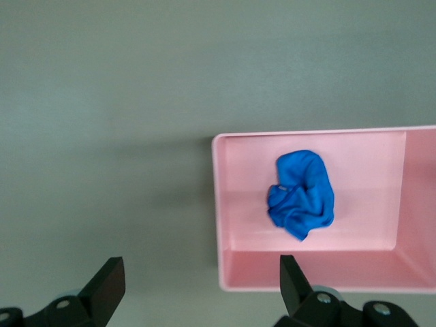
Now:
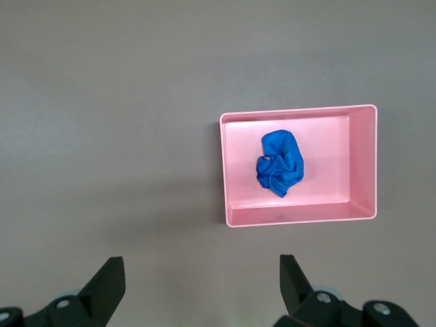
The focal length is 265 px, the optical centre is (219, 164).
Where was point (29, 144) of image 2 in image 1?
out of view
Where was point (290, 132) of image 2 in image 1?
[317, 154]
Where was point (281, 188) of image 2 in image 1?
[300, 230]
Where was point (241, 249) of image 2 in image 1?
[243, 300]
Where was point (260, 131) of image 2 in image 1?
[275, 150]
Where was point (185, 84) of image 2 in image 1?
[169, 82]
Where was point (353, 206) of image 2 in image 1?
[402, 259]
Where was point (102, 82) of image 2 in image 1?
[56, 78]
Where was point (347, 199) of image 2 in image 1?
[392, 246]
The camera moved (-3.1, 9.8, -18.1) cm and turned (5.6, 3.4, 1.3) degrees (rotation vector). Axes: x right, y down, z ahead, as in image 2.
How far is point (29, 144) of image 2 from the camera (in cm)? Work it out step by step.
Match in image 1: out of view, so can't triangulate
Depth ≈ 64.9 cm
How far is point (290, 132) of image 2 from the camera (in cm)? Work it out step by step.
Match in image 1: (317, 154)
Lens distortion: small
Corrected for the turn = (317, 154) rotated by (-5.6, -3.4, -1.3) degrees = (300, 178)
Shift in y = 178 - 132 = 46 px
Pixels from centre = 178 - 164 = 14 px
Depth = (focal length * move down - pixels from centre * move ahead) / shift = (265 * 9.8 - 14 * (-18.1)) / 46 = (2597 - (-253.4)) / 46 = 2850.4 / 46 = 62.0 cm
